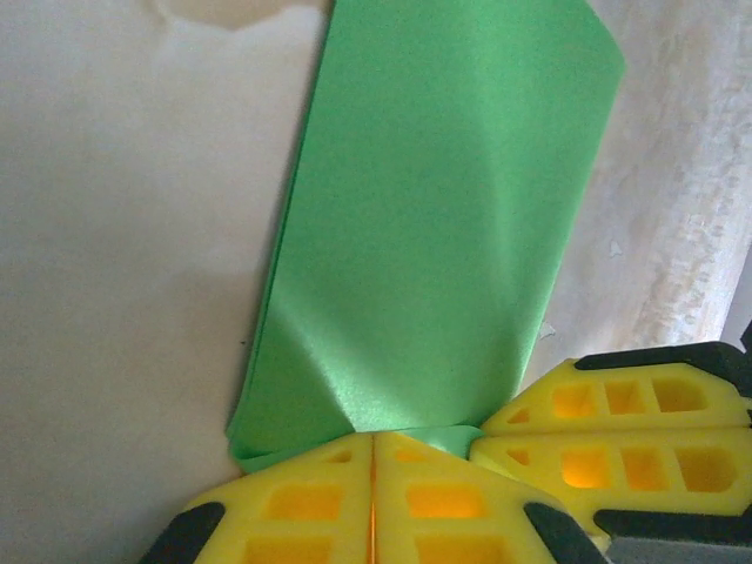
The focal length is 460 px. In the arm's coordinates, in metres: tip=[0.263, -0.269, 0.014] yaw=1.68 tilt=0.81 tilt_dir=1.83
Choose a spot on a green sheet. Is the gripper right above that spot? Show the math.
Green sheet: pixel (458, 116)
Going straight down, the gripper lands at: (368, 452)
Offset right in the picture ≈ 0.021 m
Offset up in the picture ≈ 0.064 m
Picture right, in the arm's axes = (cos(yaw), sin(yaw)) = (cos(1.68), sin(1.68)) = (-0.109, 0.994)
Picture up, in the arm's axes = (-sin(yaw), cos(yaw)) = (-0.994, -0.109)
Move = offset right * picture right + offset up * picture up = 0.021 * (-0.109, 0.994) + 0.064 * (-0.994, -0.109) = (-0.066, 0.014) m
New position = tip + move = (0.263, -0.269) + (-0.066, 0.014) = (0.197, -0.255) m
Length of the move = sqrt((-0.066)^2 + 0.014^2) = 0.067 m
Lined up (within 0.02 m)? 0.067 >= 0.02, so no
